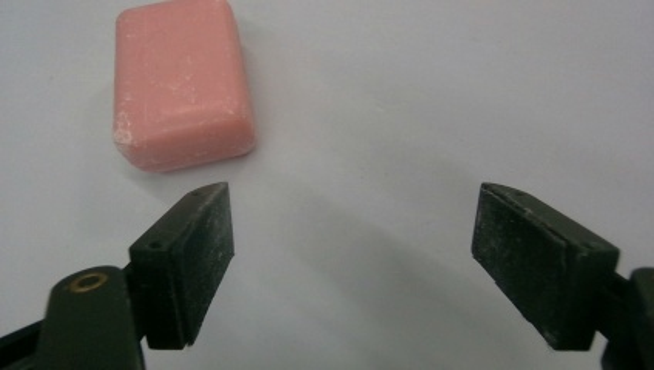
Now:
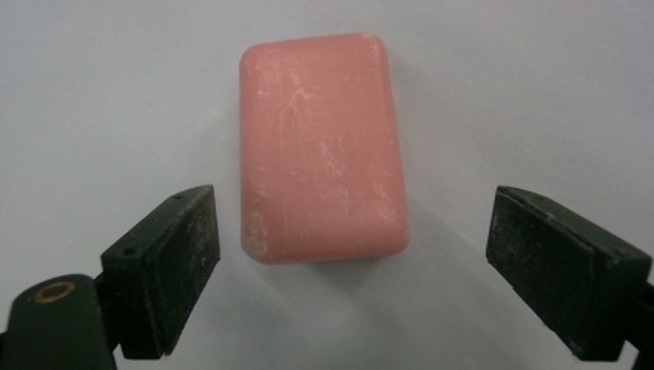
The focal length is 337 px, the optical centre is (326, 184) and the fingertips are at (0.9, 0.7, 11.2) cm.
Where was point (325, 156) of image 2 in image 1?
[177, 69]
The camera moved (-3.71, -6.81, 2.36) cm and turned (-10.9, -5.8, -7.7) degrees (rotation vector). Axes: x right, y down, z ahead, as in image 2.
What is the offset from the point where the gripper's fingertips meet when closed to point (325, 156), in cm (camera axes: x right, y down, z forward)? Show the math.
Same point in image 1: (177, 69)
Lens distortion: small
Without the rotation = (177, 69) rotated by (10.9, 5.8, 7.7) degrees = (226, -21)
Disparity in y = -21 - 156 = -177 px
Pixels from centre = -21 - 184 = -205 px
Depth = (focal length * move down - pixels from centre * move ahead) / disparity = (337 * (-6.81) - (-205) * 2.36) / (-177) = (-2294.97 - (-483.8)) / (-177) = -1811.17 / (-177) = 10.2 cm
Right of the camera = (x - centre x) * depth / focal length = (325 - 326) * 10.2 / 337 = 0.0 cm
Down from the camera = (y - centre y) * depth / focal length = (156 - 184) * 10.2 / 337 = -0.8 cm
From the fingertips = (right, down, depth) - fingertips = (0.0, -0.8, 10.2) - (0.9, 0.7, 11.2) = (-0.9, -1.5, -1.0) cm
Between the fingers? maybe
